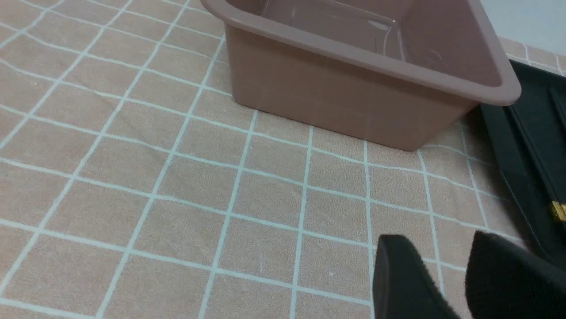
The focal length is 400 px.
How far would I have to move to get from the cloth seen at x=177, y=185 to the box seen at x=344, y=98 in a straight line?
1) 3 inches
2) 5 inches
3) 9 inches
4) 14 inches
2
Distance, the spot at x=172, y=229 to the spot at x=326, y=285?
1) 2 inches
2) 4 inches
2
Tell me how far into the scene the box seen at x=344, y=98 sits, measured from the camera.
1) 11 inches
2) 20 inches
3) 7 inches
4) 4 inches
1
Of the two, the spot at x=148, y=293 and the cloth seen at x=177, y=185, which one is farther back?
1) the cloth seen at x=177, y=185
2) the spot at x=148, y=293
1
